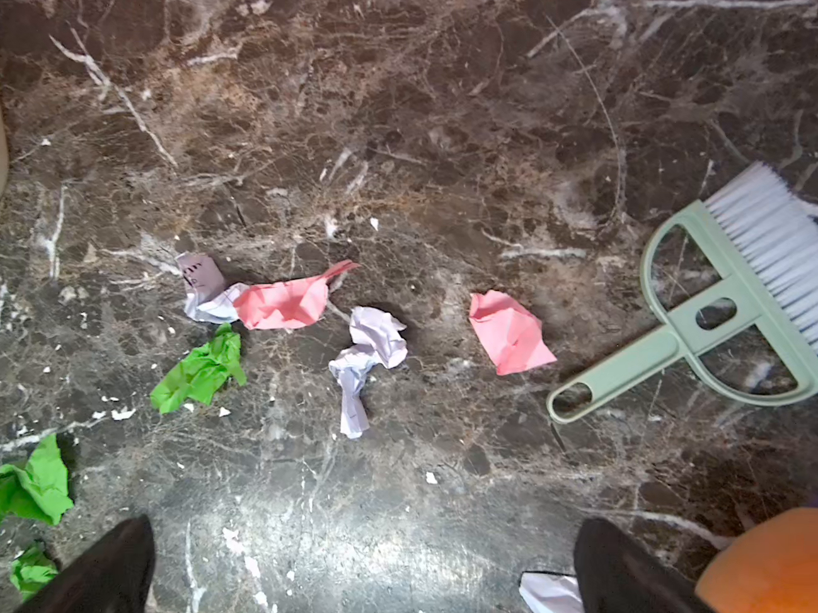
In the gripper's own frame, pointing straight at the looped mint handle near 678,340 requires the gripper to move down.
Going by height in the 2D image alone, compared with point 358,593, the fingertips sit higher.
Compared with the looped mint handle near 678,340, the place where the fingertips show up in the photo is lower.
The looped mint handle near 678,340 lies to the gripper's right.
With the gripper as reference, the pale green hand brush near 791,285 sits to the right.
